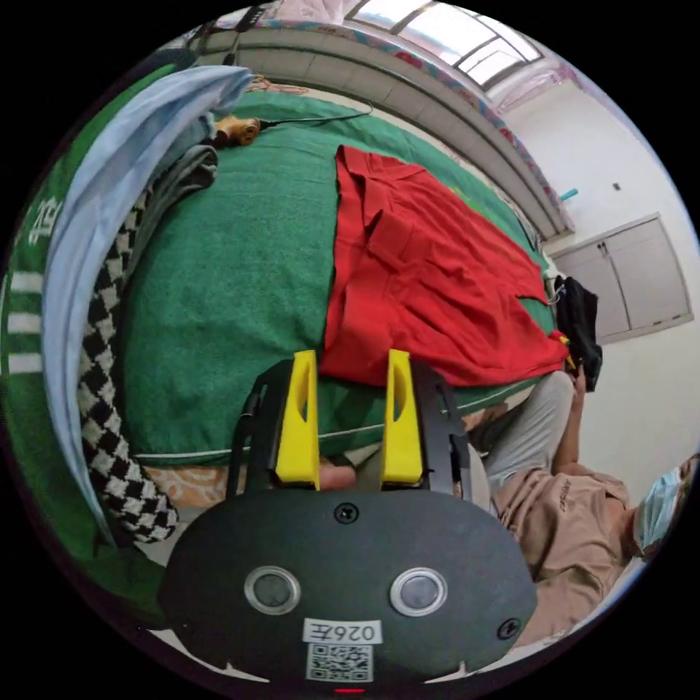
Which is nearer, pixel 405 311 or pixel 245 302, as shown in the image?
pixel 245 302

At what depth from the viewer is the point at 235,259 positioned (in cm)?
15.4

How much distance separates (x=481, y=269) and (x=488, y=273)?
0.029m

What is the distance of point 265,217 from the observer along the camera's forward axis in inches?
6.71

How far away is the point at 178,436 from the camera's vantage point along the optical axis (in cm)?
11.4

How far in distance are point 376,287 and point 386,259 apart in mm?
34

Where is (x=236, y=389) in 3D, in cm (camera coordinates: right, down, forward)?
(-8.8, 2.5, 14.1)

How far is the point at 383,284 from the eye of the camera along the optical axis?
0.209 m

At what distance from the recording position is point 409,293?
225 millimetres

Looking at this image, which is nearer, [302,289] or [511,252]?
[302,289]

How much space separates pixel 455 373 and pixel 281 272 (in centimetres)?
21.7

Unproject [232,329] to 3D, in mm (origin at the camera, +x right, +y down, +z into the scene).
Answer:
(-94, -21, 147)

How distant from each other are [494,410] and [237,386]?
388mm

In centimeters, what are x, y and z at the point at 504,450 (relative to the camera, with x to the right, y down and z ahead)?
(39.1, 24.0, 40.4)

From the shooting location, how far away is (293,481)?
0.062 m

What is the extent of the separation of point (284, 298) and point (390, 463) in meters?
0.152

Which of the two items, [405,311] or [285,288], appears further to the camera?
[405,311]

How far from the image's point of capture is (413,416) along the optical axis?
0.272 feet

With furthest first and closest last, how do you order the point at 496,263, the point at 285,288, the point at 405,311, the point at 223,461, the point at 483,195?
the point at 483,195 → the point at 496,263 → the point at 405,311 → the point at 285,288 → the point at 223,461

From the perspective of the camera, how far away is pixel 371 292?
0.667ft

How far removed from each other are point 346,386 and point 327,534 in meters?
0.137

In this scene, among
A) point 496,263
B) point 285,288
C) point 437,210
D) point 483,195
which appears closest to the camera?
point 285,288

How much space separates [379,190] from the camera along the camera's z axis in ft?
0.723
